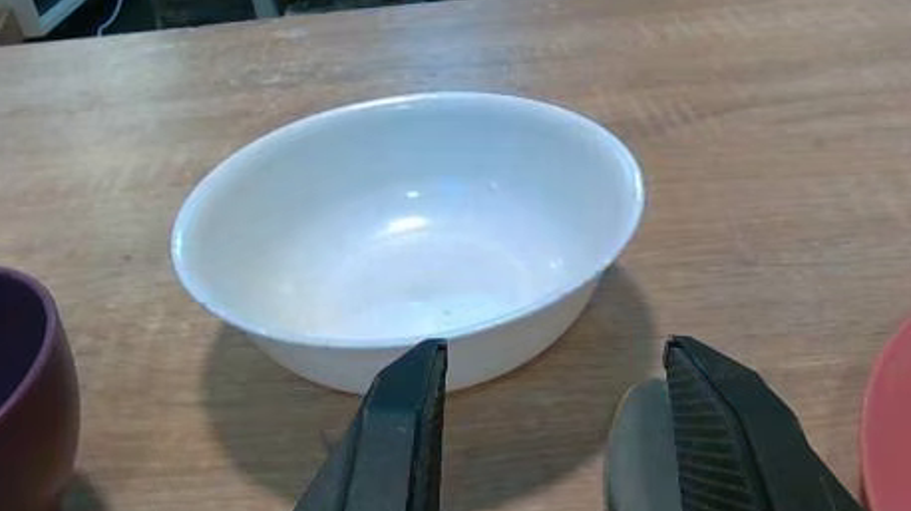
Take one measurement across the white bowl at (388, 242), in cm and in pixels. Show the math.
Physical size ≈ 14.0 cm
Opposite edges: (169, 247), (631, 237)
Apparent size = √((631 − 169)² + (247 − 237)²) = 462 px
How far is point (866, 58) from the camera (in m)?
0.446
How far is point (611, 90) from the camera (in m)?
0.440
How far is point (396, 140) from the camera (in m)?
0.331
